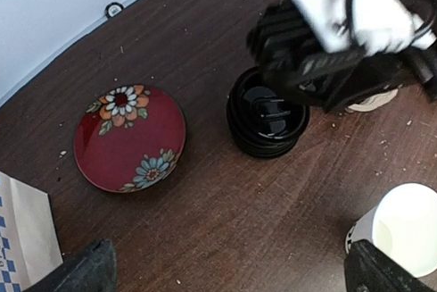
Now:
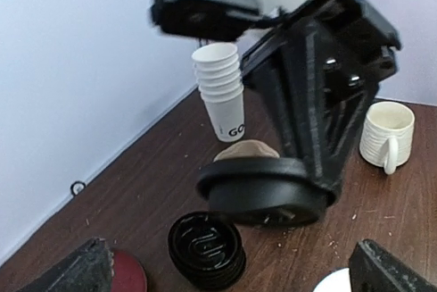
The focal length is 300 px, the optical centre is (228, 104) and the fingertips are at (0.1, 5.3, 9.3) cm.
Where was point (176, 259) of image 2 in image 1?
[235, 114]
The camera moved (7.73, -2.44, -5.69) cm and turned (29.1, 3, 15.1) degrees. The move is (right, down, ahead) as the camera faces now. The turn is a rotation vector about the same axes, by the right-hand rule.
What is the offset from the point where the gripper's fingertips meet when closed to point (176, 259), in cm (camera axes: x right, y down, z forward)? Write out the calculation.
Same point in image 1: (235, 114)
Lens distortion: too large to triangulate
Estimated depth ≈ 31.1 cm
Right of the camera ≈ -6.0 cm
Down from the camera ≈ 17.8 cm
From the fingertips = (right, down, depth) − fingertips = (-6.0, 17.8, 31.1) − (0.1, 5.3, 9.3) = (-6.1, 12.5, 21.8) cm
If I closed now, would that point be between the fingertips? no
